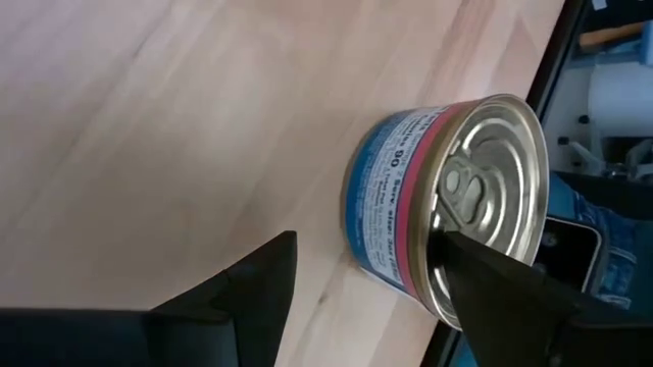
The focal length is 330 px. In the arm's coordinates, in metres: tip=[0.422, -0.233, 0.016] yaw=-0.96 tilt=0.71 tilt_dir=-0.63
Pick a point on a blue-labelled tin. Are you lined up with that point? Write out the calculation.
Blue-labelled tin: at (448, 199)
Spot straight below the gripper: (319, 230)
Error right in the image ≈ 0.021 m
Error up in the image ≈ 0.016 m
Image right, in the arm's axes = (cos(yaw), sin(yaw)) = (cos(-0.96), sin(-0.96)) = (0.574, -0.819)
Image up, in the arm's axes = (-sin(yaw), cos(yaw)) = (0.819, 0.574)
Move = error right × image right + error up × image up = 0.021 × (0.574, -0.819) + 0.016 × (0.819, 0.574) = (0.025, -0.008) m
Goal = tip + move = (0.422, -0.233) + (0.025, -0.008) = (0.447, -0.241) m
Length of the move = √(0.025² + (-0.008)²) = 0.026 m
Lined up (within 0.02 m)? 0.026 ≥ 0.02, so no
